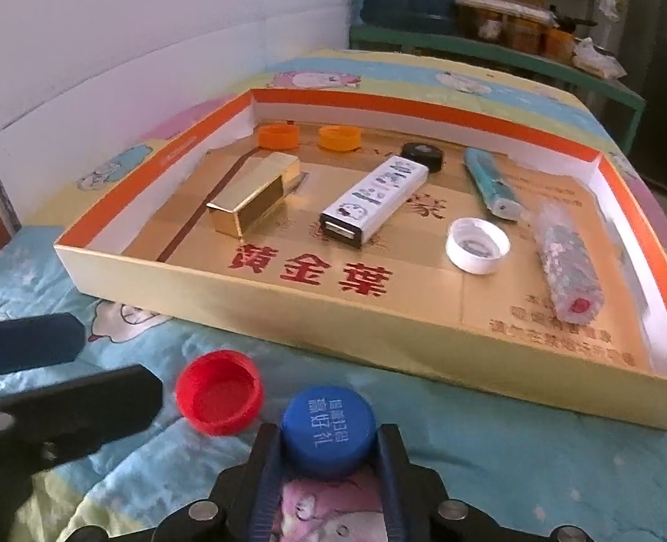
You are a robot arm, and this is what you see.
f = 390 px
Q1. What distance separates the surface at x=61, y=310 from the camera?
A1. 16 centimetres

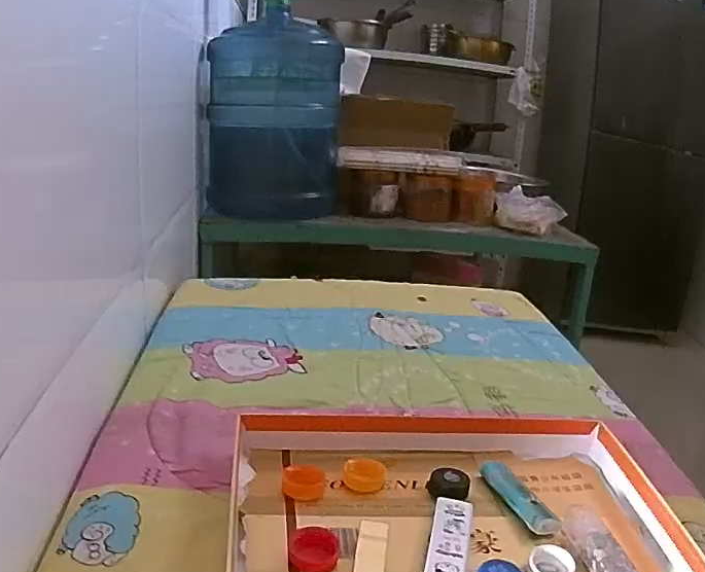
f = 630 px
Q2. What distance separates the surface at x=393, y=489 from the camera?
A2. 43 centimetres

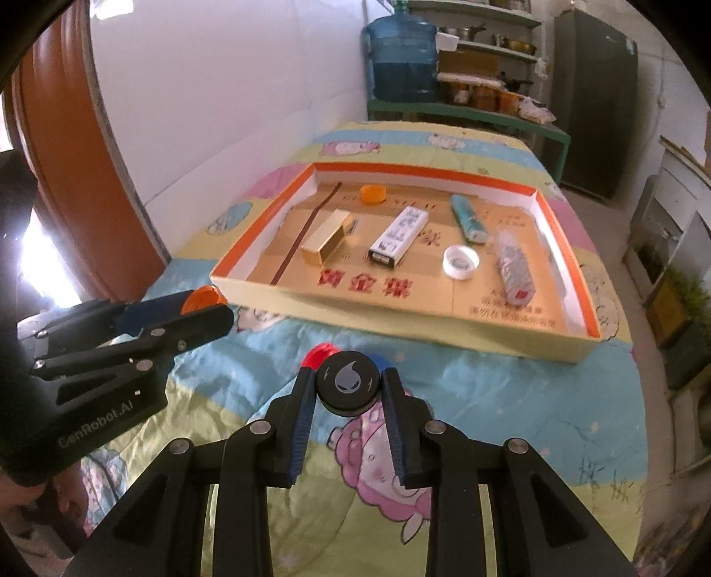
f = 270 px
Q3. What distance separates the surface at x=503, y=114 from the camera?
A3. 74 centimetres

